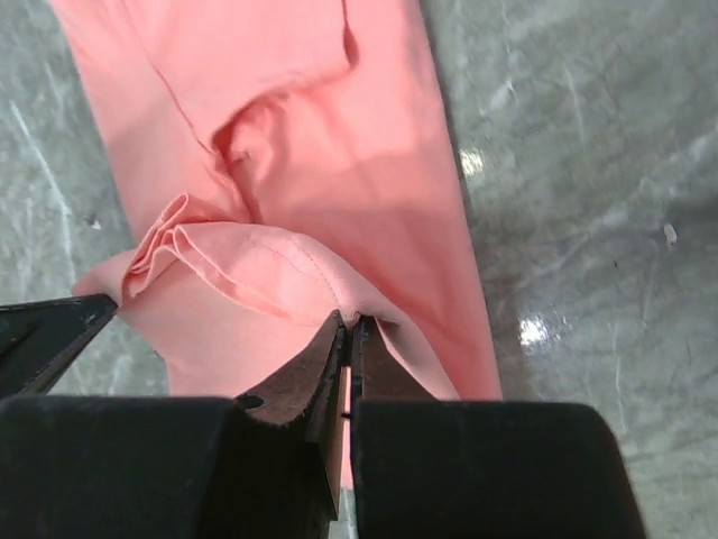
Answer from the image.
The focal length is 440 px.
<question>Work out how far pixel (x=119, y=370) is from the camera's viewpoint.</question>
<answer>Pixel (x=119, y=370) sits about 368 mm away.</answer>
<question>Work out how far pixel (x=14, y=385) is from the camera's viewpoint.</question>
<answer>Pixel (x=14, y=385) sits about 219 mm away.</answer>
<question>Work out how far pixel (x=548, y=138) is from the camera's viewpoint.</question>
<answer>Pixel (x=548, y=138) sits about 176 mm away.</answer>
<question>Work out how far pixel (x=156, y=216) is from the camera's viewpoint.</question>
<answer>Pixel (x=156, y=216) sits about 274 mm away.</answer>
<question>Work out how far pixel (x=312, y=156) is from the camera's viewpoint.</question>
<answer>Pixel (x=312, y=156) sits about 221 mm away.</answer>
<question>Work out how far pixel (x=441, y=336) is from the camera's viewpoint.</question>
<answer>Pixel (x=441, y=336) sits about 205 mm away.</answer>
